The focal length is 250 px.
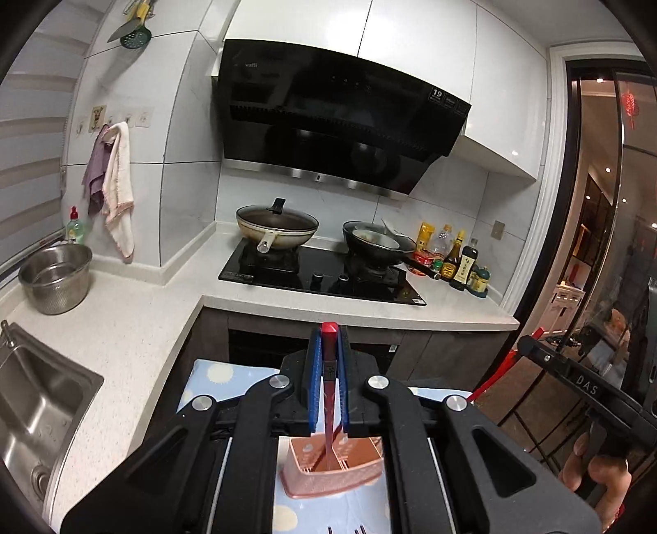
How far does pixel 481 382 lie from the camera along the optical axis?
1.107m

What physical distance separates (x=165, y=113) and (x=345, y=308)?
2.568 ft

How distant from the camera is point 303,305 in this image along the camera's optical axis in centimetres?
75.2

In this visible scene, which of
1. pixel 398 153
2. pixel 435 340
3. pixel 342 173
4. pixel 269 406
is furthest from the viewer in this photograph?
pixel 342 173

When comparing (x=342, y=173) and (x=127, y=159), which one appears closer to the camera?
(x=127, y=159)

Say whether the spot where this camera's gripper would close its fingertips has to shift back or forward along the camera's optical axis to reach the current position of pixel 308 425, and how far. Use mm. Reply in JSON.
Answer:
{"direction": "back", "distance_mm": 65}

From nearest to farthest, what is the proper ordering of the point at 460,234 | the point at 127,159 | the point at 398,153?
1. the point at 127,159
2. the point at 398,153
3. the point at 460,234

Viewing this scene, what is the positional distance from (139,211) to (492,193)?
65.07 inches

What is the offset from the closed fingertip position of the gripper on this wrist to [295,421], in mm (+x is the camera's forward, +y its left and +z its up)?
(-65, 10, -12)

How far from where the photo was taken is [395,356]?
2.918 feet

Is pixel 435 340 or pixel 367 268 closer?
pixel 435 340

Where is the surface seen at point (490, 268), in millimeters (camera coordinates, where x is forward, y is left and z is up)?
(1196, -889, -11)

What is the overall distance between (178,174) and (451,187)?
4.318 ft

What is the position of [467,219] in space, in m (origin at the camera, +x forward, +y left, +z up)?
(1.343, -0.835, 0.280)

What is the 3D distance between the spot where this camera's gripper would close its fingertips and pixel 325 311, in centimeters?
62.3

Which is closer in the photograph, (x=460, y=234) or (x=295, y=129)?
(x=295, y=129)

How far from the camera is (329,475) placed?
239 millimetres

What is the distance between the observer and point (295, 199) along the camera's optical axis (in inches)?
46.61

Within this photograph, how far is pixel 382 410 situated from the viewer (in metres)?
0.069

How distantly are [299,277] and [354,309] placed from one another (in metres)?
0.244

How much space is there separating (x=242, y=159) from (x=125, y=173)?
1.942 ft

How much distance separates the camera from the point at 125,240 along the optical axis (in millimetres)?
561

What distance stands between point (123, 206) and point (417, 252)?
1.248m

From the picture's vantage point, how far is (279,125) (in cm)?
88.0

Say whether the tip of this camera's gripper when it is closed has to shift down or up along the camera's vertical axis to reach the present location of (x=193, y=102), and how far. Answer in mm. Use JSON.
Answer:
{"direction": "up", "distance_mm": 530}

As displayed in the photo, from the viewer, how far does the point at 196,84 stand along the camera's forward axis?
532 mm

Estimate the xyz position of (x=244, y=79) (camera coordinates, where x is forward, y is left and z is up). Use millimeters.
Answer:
(635, 280, 618)
